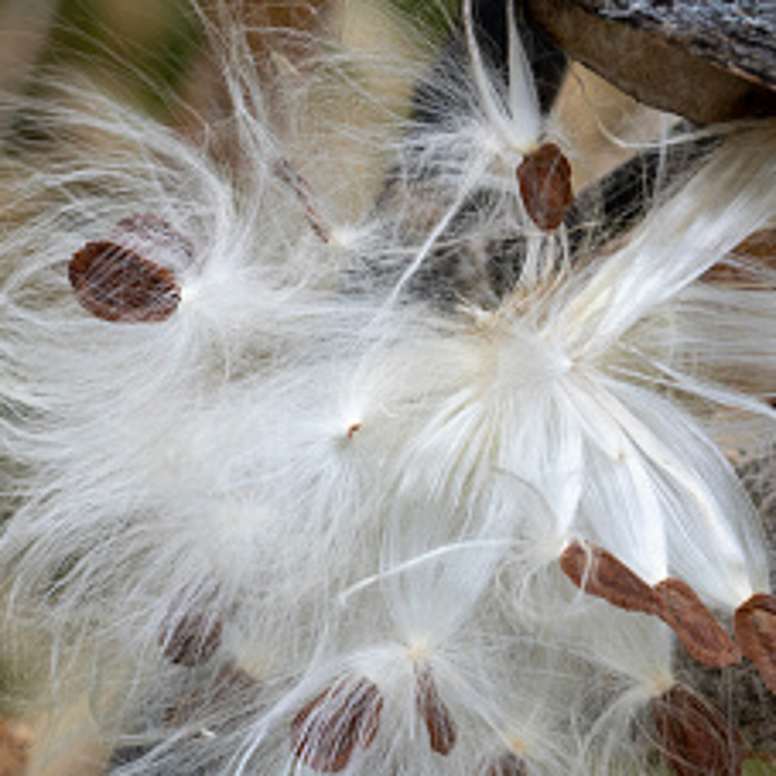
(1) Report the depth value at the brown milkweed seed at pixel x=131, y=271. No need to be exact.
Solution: Maybe 205 millimeters.
